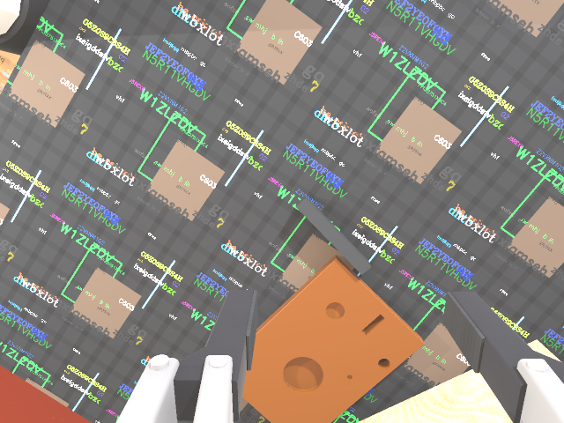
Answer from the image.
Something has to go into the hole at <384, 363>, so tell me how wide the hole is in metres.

about 0.012 m

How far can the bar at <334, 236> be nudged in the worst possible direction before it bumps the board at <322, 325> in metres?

about 0.007 m

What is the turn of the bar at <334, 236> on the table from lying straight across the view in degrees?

about 46 degrees

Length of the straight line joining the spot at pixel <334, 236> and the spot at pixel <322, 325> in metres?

about 0.096 m

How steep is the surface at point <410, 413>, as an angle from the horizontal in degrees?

about 90 degrees

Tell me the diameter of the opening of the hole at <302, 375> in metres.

about 0.043 m

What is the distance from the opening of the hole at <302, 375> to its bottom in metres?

about 0.007 m

